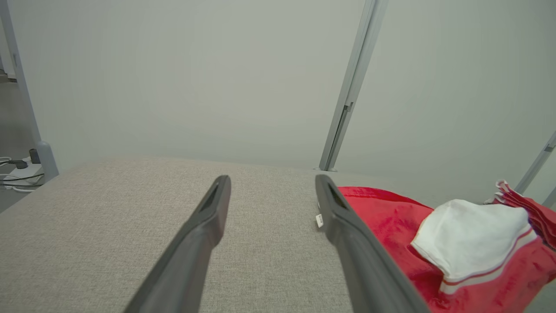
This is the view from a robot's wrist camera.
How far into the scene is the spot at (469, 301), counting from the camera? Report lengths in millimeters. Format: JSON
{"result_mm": 196}
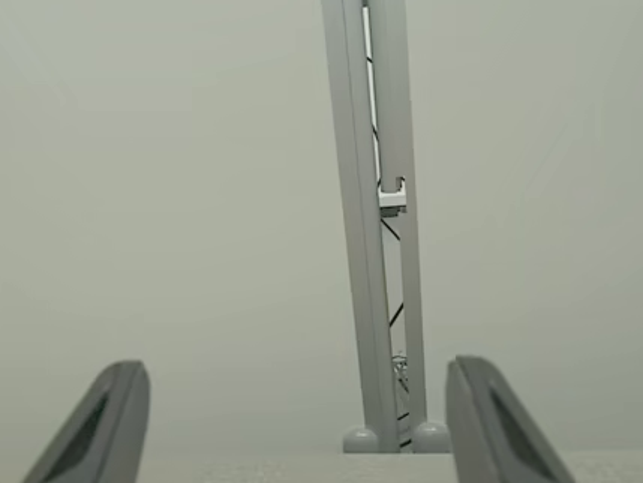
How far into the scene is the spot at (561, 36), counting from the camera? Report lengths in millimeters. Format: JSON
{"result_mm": 663}
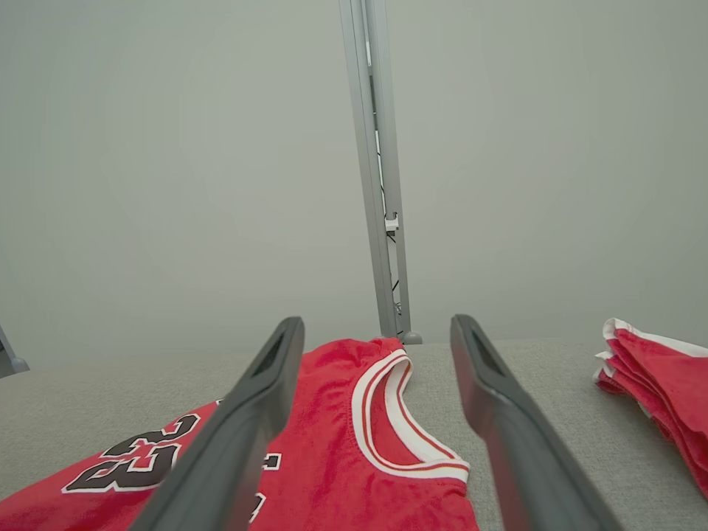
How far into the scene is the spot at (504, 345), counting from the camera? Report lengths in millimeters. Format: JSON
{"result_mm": 445}
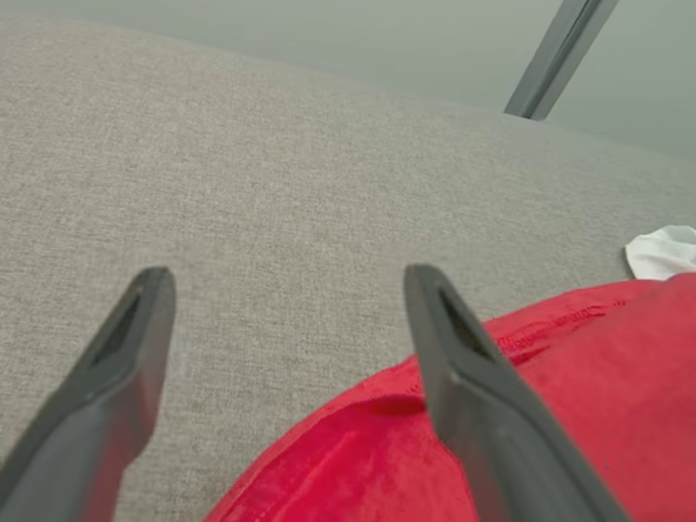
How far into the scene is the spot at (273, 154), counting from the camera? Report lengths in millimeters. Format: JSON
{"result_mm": 310}
